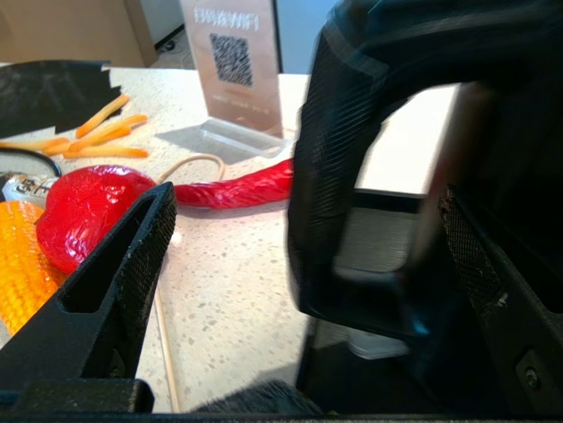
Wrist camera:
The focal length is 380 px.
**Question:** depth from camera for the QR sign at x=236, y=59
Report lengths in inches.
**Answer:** The depth is 13.4 inches.

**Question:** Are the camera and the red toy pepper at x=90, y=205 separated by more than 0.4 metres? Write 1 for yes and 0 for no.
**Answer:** 0

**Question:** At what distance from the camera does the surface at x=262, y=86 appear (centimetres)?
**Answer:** About 34.4 centimetres from the camera.

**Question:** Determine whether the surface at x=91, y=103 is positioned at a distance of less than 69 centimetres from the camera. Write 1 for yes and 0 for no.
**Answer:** 1

